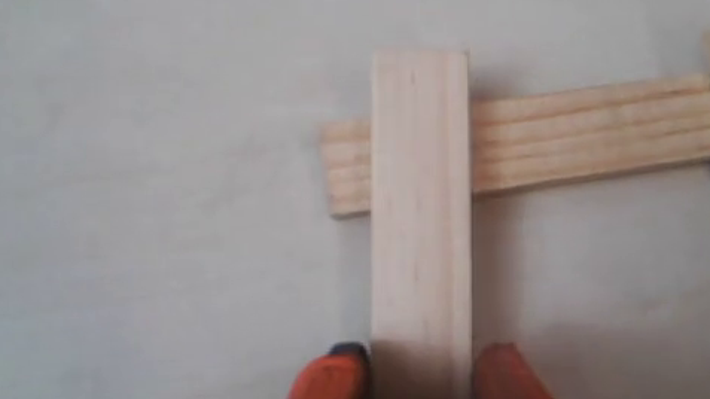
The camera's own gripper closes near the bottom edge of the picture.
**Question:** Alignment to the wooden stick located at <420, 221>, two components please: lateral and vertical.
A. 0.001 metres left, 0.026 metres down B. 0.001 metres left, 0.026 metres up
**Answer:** B

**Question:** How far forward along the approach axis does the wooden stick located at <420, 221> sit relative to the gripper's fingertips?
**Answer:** 0.013 metres

